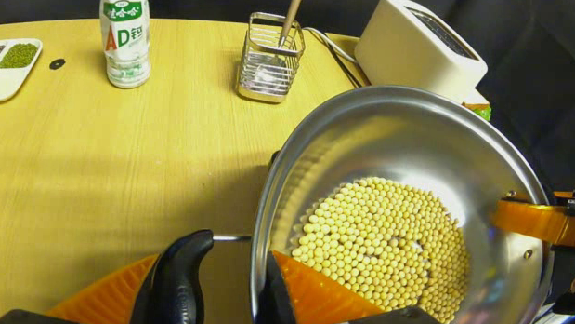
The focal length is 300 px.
**What's the 3D distance point (290, 124) to point (21, 183)?
A) 184mm
B) 353mm**
B)

**For this image, is the camera closer to point (303, 249) or not, when compared with point (21, 183)?
A) Yes
B) No**
A)

**Quick one: depth of point (99, 56)?
A) 214mm
B) 381mm
C) 677mm
D) 120mm**
B)

**Please identify which of point (406, 159) and point (290, 124) is nearest the camera.
A) point (290, 124)
B) point (406, 159)**
B)

**please estimate depth for point (124, 178)
A) 289mm
B) 142mm**
A)

**What's the distance from my viewpoint to point (408, 163)?
A) 125mm
B) 261mm**
B)

